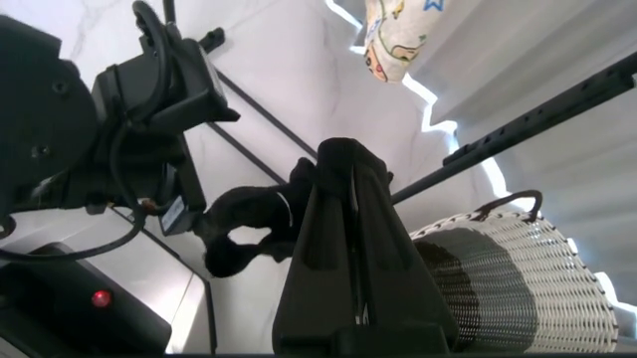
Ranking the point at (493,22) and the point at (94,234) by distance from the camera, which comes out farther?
The point at (493,22) lies farther out.
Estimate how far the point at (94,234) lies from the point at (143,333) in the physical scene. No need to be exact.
Approximately 8 in.
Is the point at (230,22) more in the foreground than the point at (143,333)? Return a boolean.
false
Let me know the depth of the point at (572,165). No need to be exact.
I'd estimate 43 in.
